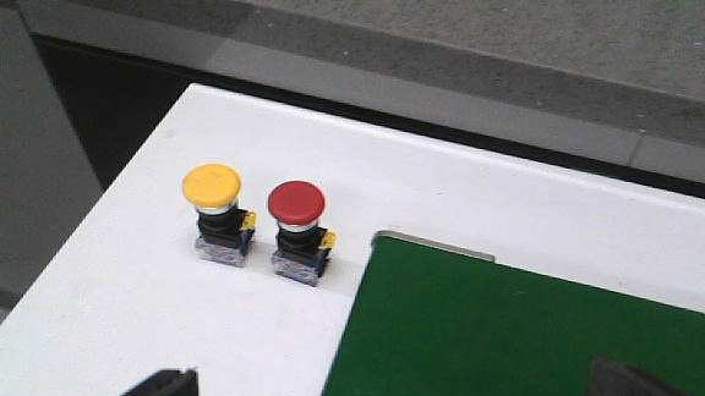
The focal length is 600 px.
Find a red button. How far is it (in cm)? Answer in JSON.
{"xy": [298, 202], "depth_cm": 39.9}
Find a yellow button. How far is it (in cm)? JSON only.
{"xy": [211, 186], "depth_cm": 40.4}
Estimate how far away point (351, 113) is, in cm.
56.8
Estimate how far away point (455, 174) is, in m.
0.53
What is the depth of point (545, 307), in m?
0.36
